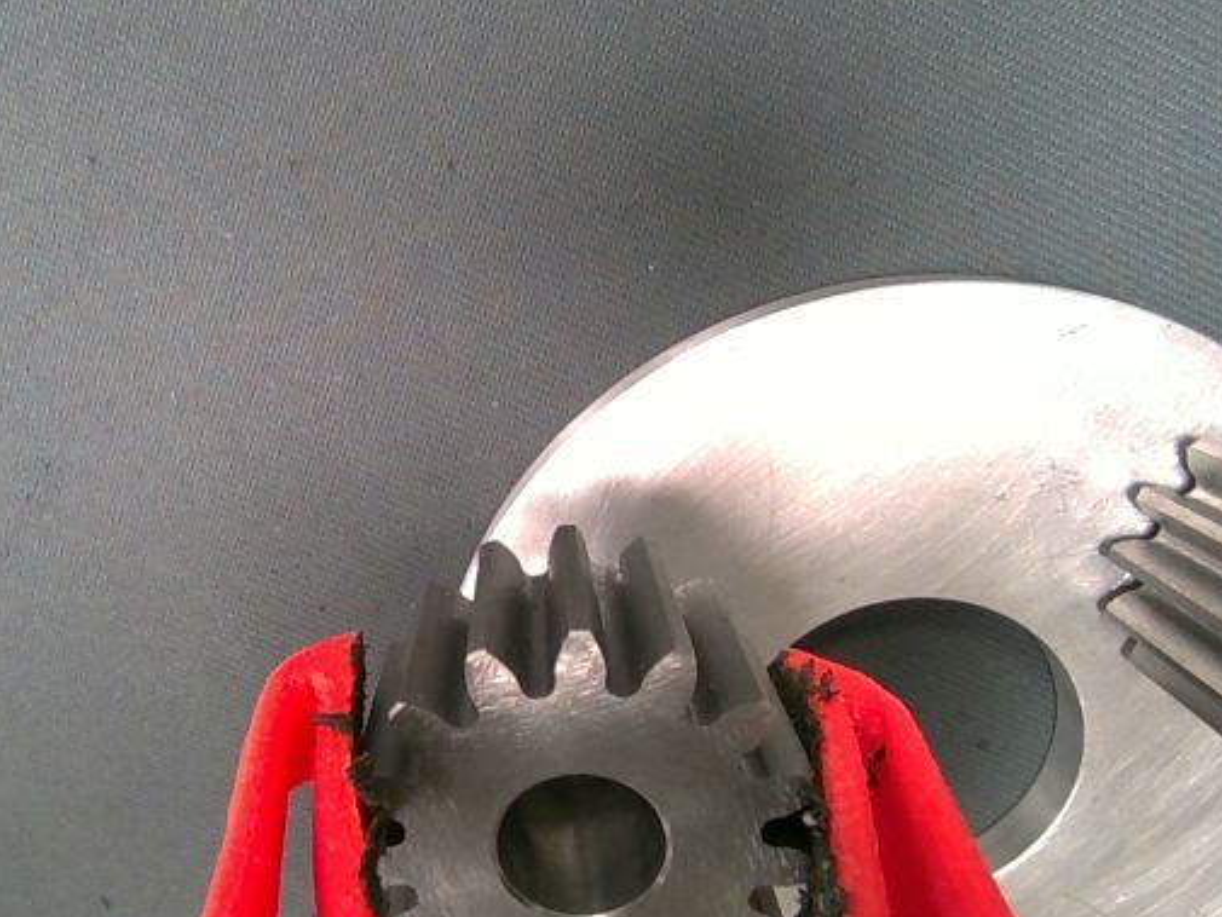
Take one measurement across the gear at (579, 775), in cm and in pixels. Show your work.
True size: about 3.6 cm
Endpoints: (378, 794), (804, 755)
Size in pixels = sqrt((804 - 378)^2 + (794 - 755)^2) = 428 px
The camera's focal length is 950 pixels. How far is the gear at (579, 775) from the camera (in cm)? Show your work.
Distance = focal length * true size / size in pixels = 950 * 3.6 / 428 = 8.0 cm
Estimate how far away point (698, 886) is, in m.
0.081
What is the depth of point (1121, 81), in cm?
11.9
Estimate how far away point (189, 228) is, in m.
0.130
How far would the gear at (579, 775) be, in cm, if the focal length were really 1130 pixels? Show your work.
Distance = focal length * true size / size in pixels = 1130 * 3.6 / 428 = 9.5 cm
